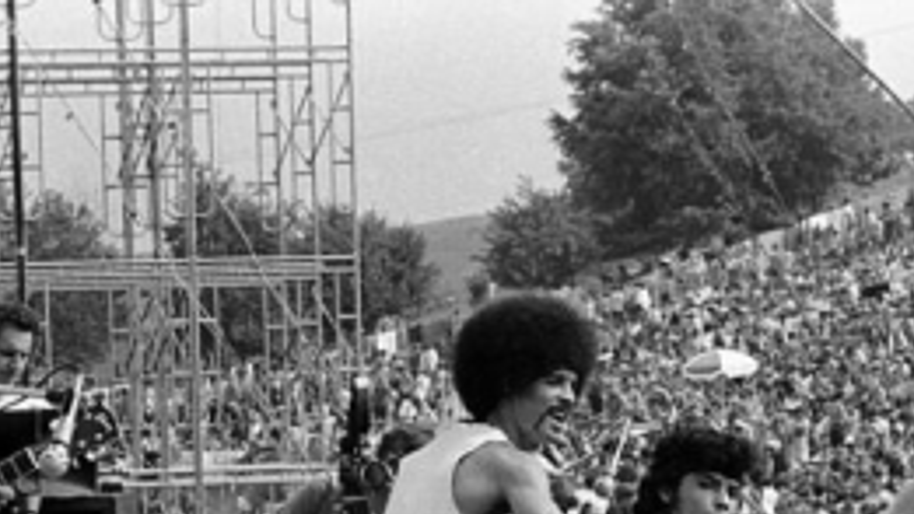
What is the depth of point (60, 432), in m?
7.61
